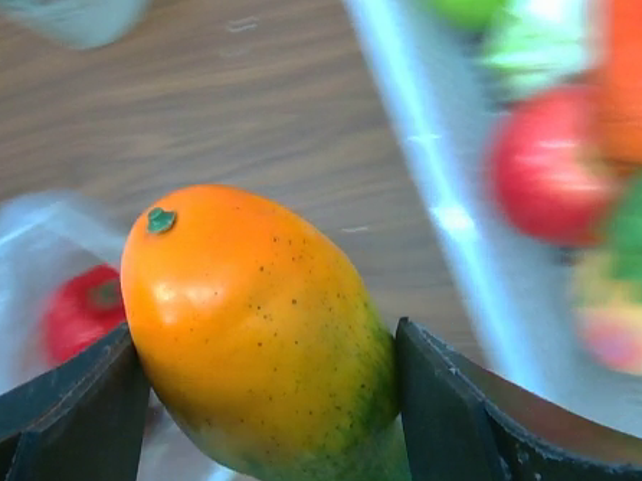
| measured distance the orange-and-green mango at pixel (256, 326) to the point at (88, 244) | 16 in |
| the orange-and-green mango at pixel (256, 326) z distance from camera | 4 in |
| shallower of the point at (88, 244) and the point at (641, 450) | the point at (641, 450) |
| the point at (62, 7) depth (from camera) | 16 in |
